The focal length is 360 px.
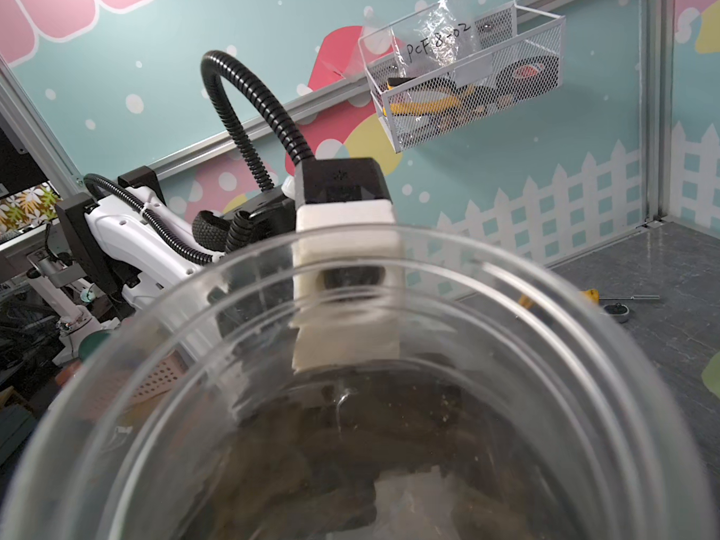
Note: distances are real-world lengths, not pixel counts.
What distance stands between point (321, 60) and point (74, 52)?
1.246 feet

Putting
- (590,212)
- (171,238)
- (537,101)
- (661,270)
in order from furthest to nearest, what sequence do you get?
1. (590,212)
2. (537,101)
3. (661,270)
4. (171,238)

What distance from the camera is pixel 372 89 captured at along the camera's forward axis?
56.0 cm

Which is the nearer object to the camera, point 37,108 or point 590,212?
point 37,108

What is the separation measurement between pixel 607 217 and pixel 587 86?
26.0 centimetres

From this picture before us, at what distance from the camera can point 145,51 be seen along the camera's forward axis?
1.864 ft

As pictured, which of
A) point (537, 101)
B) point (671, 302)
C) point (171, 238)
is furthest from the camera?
point (537, 101)

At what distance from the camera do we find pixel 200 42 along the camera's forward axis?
22.47 inches

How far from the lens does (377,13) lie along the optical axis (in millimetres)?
578

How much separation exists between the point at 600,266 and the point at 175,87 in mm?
787

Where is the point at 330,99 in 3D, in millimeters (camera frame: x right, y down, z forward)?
(-48, -261, 596)

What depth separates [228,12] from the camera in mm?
559

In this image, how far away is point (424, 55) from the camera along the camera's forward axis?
0.540 m

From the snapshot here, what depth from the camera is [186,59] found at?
57.7 centimetres

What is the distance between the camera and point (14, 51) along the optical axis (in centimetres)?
55.4

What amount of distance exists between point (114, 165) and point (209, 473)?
0.706 meters

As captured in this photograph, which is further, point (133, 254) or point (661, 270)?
point (661, 270)

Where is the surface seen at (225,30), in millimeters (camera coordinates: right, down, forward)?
(-210, -348, 567)

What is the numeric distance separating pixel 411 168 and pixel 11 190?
2.563 ft

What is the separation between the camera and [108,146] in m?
0.614

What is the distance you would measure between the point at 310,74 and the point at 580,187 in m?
0.564

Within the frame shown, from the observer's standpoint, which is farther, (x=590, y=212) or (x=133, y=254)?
(x=590, y=212)

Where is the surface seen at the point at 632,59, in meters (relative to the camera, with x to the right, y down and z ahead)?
(0.489, -0.350, 0.639)
